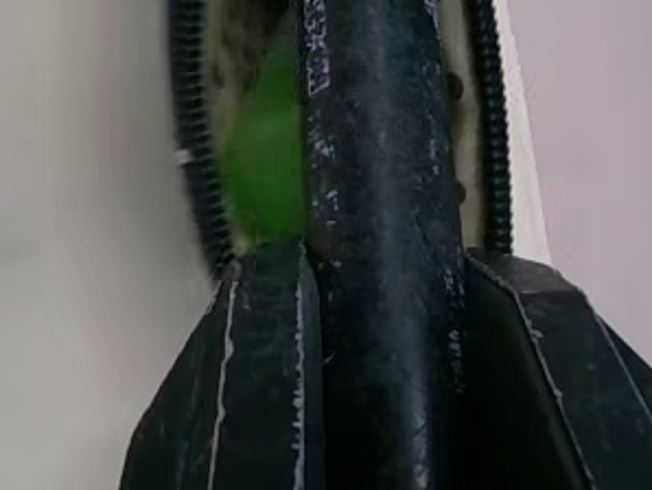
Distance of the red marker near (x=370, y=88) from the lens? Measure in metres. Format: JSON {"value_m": 0.102}
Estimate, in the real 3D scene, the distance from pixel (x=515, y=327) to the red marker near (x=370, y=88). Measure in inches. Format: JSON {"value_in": 1.5}
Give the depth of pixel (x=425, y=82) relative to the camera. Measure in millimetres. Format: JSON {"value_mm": 105}
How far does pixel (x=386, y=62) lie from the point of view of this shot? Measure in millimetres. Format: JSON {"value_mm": 104}
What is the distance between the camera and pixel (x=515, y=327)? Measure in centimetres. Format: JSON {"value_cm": 7.8}
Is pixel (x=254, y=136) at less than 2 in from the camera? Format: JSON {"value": false}
